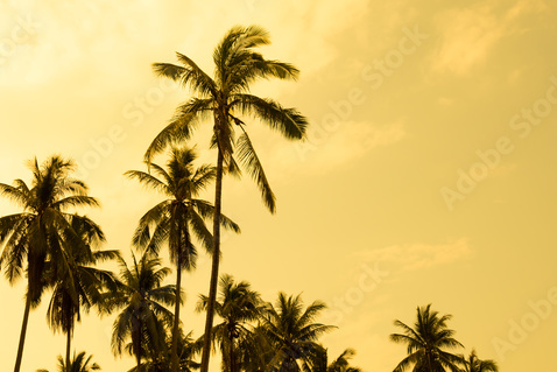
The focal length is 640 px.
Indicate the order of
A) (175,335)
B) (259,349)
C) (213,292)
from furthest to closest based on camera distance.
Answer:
(259,349), (175,335), (213,292)

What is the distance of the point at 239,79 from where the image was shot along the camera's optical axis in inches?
972

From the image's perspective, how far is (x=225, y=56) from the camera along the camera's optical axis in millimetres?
24958

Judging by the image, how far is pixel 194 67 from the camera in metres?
24.8

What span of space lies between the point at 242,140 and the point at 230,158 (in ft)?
2.87

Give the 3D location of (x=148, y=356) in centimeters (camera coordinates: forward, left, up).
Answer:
(3866, 778, -1000)

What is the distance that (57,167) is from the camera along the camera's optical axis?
98.4 ft

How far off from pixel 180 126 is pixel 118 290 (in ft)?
48.0

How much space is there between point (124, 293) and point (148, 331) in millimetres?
2764

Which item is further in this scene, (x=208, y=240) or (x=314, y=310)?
(x=314, y=310)

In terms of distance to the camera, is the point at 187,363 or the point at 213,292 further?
the point at 187,363

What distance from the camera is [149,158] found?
2502 centimetres

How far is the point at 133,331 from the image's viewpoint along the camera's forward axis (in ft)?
113

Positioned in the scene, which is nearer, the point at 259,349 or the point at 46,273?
the point at 46,273

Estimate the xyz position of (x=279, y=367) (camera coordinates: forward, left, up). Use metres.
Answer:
(35.23, 0.08, -9.55)

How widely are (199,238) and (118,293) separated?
304 inches

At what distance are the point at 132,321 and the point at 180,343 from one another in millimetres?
6421

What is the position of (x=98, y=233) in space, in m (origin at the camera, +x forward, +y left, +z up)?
(31.48, 8.93, -2.34)

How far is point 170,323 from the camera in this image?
1442 inches

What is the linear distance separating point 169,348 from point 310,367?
8393mm

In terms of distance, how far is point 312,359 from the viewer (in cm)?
3929

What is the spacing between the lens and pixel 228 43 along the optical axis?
25.0m

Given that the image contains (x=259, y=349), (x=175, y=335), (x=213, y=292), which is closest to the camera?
(x=213, y=292)
